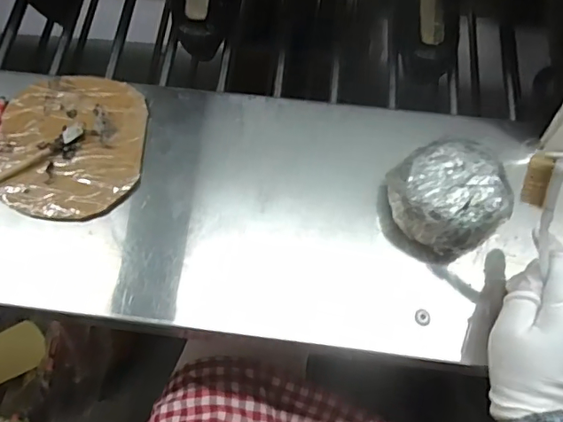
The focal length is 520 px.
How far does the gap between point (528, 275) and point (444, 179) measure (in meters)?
0.10

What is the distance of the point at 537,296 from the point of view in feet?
1.32

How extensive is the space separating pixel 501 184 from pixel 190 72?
0.53m

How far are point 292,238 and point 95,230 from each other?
18.2 cm

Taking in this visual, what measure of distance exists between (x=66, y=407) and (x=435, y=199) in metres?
0.67

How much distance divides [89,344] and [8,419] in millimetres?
147

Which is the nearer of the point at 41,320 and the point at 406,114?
the point at 406,114

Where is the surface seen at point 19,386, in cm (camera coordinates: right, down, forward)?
(-40.4, 26.9, 78.4)

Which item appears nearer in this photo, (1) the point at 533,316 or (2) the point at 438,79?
(1) the point at 533,316

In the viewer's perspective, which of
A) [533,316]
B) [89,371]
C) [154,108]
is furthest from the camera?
[89,371]

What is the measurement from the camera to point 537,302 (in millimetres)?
402

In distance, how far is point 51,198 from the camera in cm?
47.3

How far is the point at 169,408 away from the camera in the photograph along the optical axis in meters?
0.54

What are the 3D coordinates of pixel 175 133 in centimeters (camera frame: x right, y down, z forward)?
(-10.7, -7.9, 51.2)

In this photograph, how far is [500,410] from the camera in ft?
1.33

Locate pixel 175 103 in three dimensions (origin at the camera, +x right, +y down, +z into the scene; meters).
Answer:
(-0.111, -0.112, 0.526)

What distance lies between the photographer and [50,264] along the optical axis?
0.46 meters

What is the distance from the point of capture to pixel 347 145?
0.52m

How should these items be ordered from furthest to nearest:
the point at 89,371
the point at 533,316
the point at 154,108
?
the point at 89,371, the point at 154,108, the point at 533,316

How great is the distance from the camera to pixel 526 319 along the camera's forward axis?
0.40m

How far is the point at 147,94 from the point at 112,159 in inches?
3.23

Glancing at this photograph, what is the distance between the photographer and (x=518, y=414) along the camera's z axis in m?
0.39
